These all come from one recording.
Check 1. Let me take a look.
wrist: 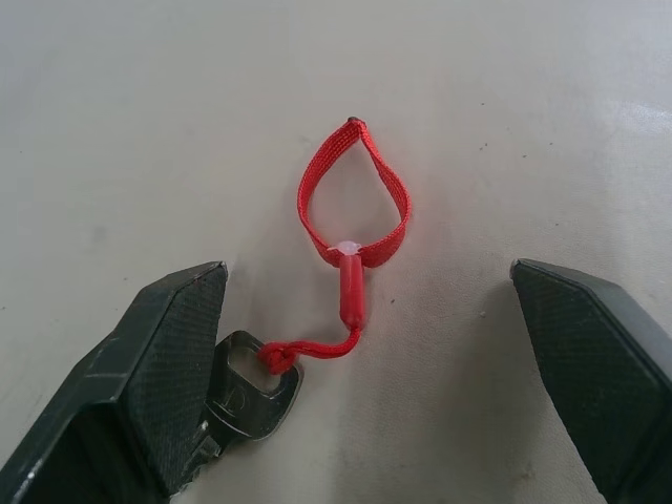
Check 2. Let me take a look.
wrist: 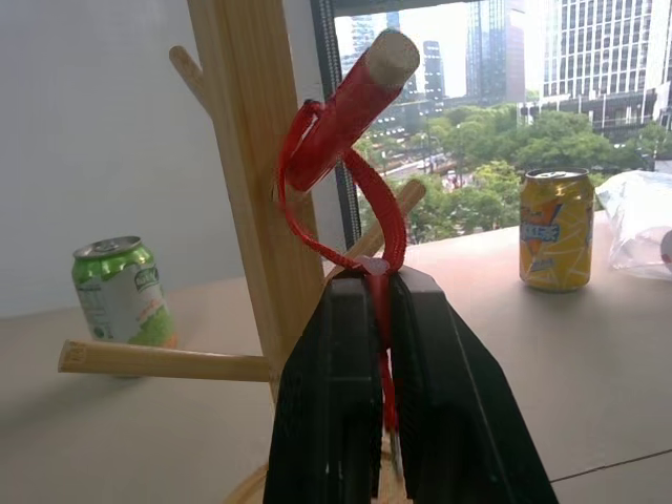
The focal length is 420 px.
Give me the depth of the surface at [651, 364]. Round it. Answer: roughly 0.28 meters
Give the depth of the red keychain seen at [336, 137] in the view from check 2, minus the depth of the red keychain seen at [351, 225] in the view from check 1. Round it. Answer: -0.02 meters
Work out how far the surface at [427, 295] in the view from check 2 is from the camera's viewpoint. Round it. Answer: roughly 0.08 meters
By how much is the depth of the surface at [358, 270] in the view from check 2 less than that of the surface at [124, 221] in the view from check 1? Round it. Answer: 0.03 meters
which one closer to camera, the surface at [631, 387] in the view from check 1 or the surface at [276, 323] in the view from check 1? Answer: the surface at [631, 387] in the view from check 1
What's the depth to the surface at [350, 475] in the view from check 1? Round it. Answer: roughly 0.09 meters
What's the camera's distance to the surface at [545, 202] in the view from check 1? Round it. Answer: roughly 0.11 meters
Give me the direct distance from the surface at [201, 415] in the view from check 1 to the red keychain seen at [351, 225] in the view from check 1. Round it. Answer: roughly 0.06 meters
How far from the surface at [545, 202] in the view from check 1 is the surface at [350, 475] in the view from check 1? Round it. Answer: roughly 0.08 meters
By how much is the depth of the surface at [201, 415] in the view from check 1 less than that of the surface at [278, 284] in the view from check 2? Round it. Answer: 0.05 meters
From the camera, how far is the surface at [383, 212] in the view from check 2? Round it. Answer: roughly 0.10 meters
